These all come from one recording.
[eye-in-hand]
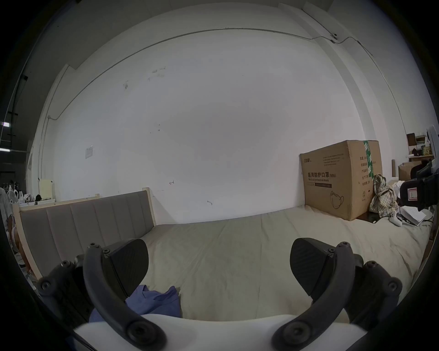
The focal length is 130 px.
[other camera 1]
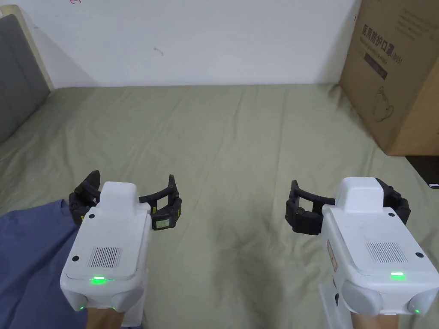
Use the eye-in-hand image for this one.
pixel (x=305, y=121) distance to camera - 43.1 in
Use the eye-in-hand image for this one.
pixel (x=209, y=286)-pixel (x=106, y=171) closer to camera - pixel (x=209, y=286)
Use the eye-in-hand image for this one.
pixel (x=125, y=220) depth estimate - 28.7 in
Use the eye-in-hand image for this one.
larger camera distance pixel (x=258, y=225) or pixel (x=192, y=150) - pixel (x=192, y=150)
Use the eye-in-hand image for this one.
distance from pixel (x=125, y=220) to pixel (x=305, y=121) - 72.4 in
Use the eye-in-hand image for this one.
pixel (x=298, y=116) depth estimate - 43.3 in
